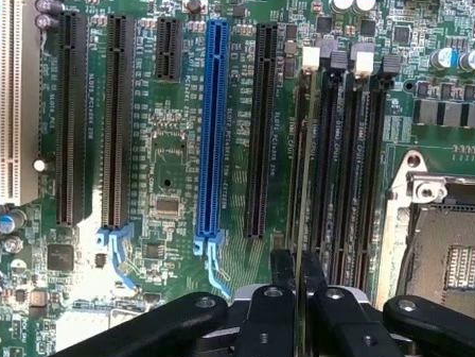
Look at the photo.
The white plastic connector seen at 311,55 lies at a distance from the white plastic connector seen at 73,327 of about 156 mm.
